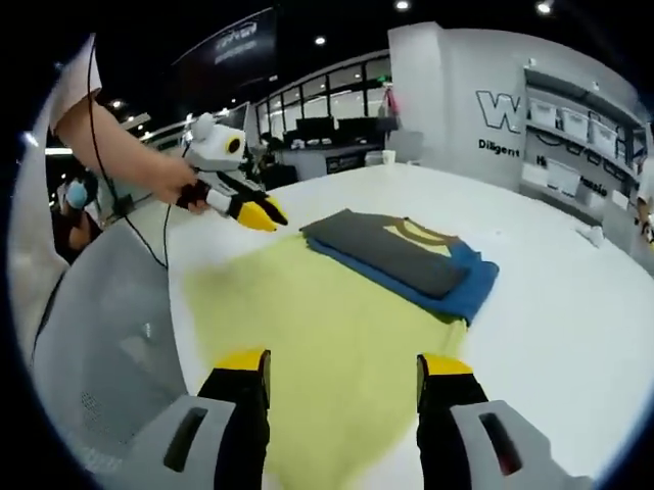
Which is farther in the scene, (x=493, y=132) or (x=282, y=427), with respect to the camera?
(x=493, y=132)

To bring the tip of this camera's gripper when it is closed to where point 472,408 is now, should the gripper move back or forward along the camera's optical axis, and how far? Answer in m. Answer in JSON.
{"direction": "back", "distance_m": 0.079}

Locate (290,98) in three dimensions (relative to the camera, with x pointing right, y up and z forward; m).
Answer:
(-1.263, 4.064, 4.420)

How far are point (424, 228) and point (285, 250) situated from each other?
0.280m

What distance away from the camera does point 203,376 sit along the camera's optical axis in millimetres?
173

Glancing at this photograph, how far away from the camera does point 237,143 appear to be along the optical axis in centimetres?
25.1

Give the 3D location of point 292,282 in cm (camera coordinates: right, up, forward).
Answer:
(-6.7, -3.9, 30.6)

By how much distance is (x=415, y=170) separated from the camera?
96.6 centimetres

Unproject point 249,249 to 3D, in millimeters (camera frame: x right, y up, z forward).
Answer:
(-174, 11, 394)

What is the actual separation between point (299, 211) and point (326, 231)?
16.2 cm

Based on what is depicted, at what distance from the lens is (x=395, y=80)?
2.028 meters

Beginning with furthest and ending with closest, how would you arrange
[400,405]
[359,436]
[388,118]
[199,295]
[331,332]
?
[388,118], [199,295], [331,332], [400,405], [359,436]

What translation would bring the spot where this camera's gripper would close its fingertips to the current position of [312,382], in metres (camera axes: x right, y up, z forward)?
(-0.037, -0.064, 0.050)

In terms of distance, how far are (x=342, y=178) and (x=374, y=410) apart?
82.1 centimetres

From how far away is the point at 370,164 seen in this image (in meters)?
2.387

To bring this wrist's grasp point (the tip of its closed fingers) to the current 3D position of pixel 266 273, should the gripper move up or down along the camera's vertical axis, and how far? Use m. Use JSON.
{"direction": "up", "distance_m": 0.027}

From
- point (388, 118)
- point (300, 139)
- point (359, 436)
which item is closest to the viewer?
point (359, 436)

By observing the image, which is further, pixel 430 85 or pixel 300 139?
pixel 300 139

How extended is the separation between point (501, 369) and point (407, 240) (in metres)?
0.273

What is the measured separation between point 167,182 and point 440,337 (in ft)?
1.363

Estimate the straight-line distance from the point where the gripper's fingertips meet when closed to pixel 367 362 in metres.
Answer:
0.084

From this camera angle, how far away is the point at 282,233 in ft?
1.454

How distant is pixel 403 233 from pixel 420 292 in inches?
6.60

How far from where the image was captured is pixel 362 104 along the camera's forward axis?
10.892 ft

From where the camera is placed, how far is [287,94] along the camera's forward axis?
440.1 cm

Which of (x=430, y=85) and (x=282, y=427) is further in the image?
(x=430, y=85)

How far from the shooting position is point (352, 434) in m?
0.132
